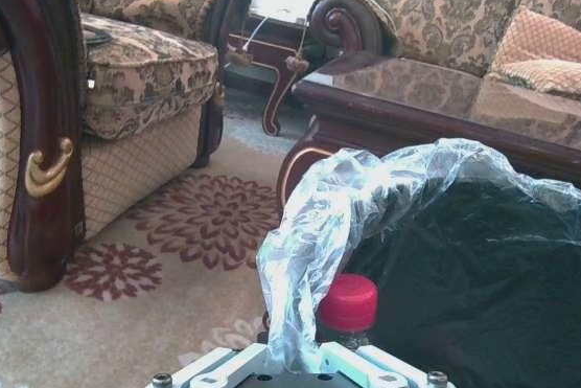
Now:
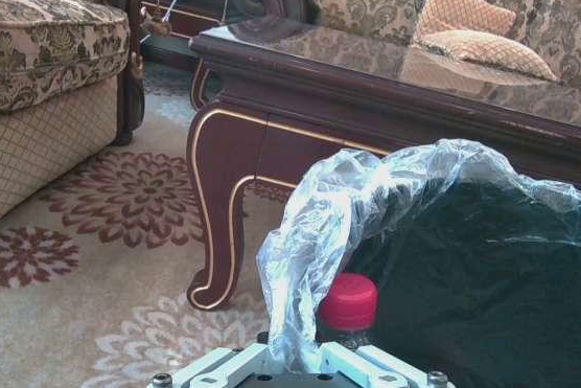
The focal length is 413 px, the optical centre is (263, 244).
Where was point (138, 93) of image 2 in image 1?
[218, 119]
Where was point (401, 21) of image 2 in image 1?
[480, 49]
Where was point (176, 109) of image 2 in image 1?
[248, 133]
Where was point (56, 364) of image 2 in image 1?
[144, 377]
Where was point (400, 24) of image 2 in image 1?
[478, 53]
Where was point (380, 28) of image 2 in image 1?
[457, 57]
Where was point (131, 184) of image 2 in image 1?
[208, 206]
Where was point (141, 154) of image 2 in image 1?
[217, 177]
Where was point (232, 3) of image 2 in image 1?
[309, 34]
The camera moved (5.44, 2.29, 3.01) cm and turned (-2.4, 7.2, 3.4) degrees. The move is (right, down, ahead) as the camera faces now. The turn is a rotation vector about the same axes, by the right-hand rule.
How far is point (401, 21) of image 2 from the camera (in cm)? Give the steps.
In image 1: (480, 49)
Lens distortion: small
Corrected for the turn = (480, 49) rotated by (2.4, -7.2, -3.4) degrees = (410, 28)
Parallax in x = 410 - 401 = 9 px, too small to triangulate
Depth ≈ 205.9 cm
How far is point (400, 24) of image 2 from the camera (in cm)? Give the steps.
In image 1: (478, 53)
Lens distortion: small
Corrected for the turn = (478, 53) rotated by (2.4, -7.2, -3.4) degrees = (408, 32)
Parallax in x = 408 - 400 = 8 px, too small to triangulate
Depth ≈ 206.4 cm
